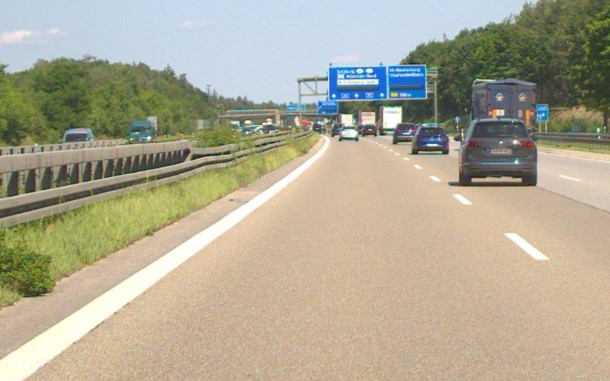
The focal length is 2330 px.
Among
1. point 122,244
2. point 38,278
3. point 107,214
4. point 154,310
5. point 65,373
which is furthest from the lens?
point 107,214

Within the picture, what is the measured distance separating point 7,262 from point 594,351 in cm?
604

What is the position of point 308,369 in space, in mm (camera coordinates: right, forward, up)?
(22, 13801, -1052)

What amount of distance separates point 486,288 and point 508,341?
4.84 metres

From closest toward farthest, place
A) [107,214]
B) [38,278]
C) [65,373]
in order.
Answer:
[65,373] → [38,278] → [107,214]

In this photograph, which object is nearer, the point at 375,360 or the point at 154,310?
the point at 375,360

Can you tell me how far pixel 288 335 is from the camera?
16.0m

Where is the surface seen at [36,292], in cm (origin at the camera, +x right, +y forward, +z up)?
(-220, 1924, -83)

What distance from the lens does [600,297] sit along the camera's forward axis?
19.3 metres

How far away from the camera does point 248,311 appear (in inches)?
707

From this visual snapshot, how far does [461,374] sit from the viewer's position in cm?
1361

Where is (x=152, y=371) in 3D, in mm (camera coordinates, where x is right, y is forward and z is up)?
(-882, 13612, -1047)

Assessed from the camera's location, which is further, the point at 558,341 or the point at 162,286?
the point at 162,286

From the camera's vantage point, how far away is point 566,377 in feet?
44.0

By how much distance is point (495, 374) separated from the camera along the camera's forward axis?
13.6 m

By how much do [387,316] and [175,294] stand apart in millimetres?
2689

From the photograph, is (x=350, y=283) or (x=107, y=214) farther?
(x=107, y=214)

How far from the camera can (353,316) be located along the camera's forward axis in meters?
17.5

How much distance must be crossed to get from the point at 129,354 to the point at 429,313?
3.80m

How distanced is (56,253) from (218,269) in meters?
2.39

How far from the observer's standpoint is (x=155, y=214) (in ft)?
96.8

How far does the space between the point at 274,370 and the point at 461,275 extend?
837 centimetres

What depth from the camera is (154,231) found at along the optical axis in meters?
28.6
